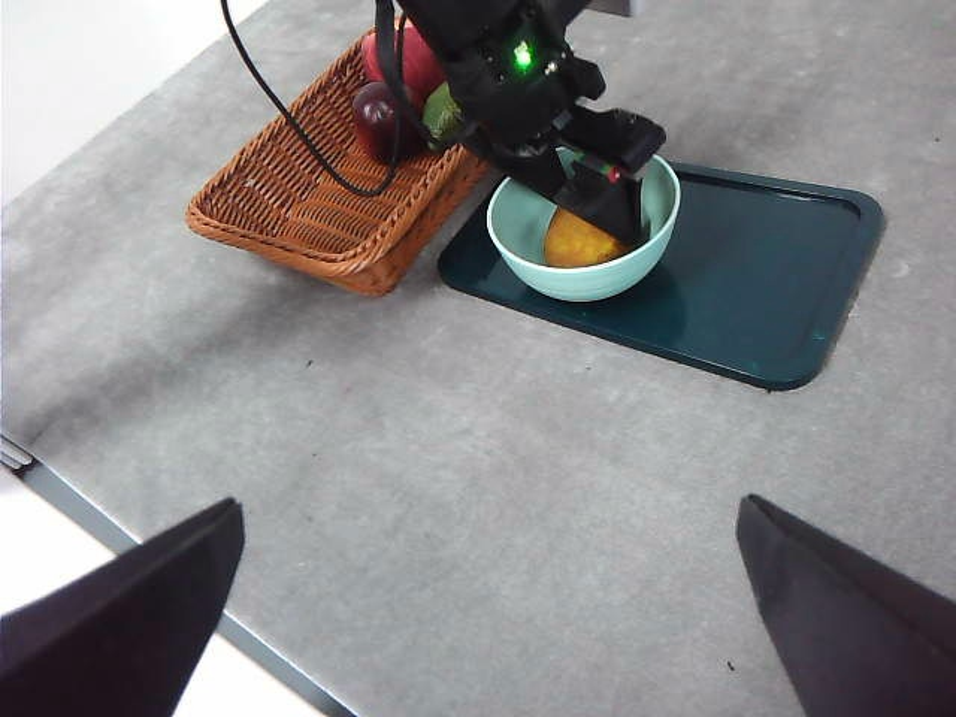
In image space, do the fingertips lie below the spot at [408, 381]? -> yes
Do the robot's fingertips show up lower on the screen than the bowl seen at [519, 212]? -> yes
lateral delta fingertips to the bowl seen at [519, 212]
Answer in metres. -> 0.020 m to the right
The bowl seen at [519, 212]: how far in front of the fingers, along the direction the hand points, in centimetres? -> roughly 35.4 cm
